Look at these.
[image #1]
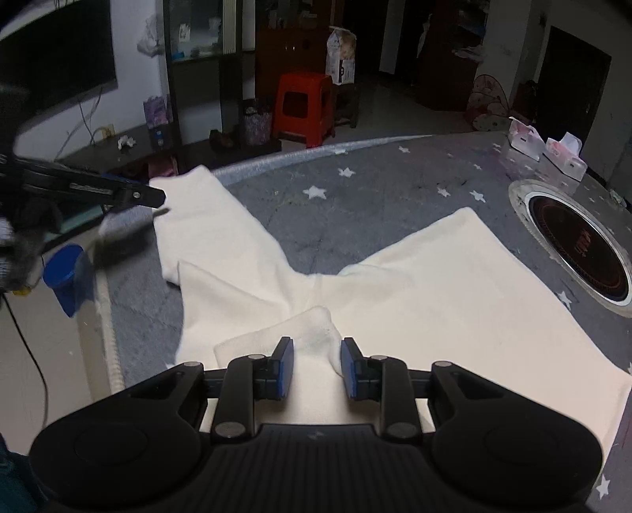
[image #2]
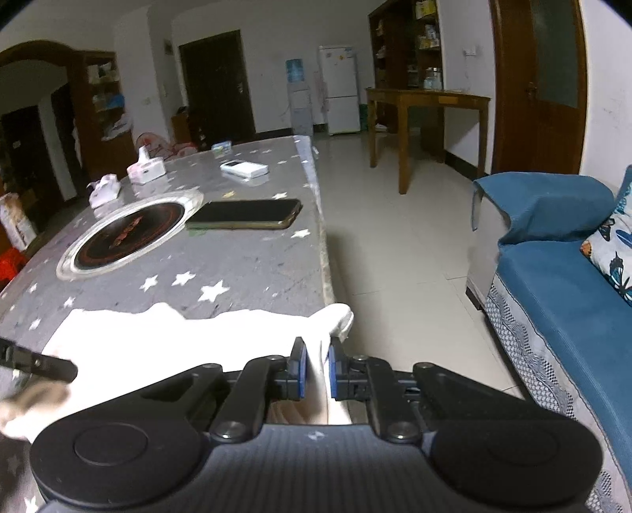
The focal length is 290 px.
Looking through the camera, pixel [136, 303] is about 27.2 centimetres away.
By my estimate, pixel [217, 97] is 387.2 centimetres from the camera.
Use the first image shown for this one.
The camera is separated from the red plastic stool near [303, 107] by 168.9 centimetres.
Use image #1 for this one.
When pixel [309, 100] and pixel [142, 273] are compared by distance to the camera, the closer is pixel [142, 273].
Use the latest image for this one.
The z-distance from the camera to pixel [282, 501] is 3.6 centimetres.
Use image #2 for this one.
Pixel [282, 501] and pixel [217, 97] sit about 502.0 centimetres from each other.
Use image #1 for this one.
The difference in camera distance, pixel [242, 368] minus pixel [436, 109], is -302.6 centimetres.
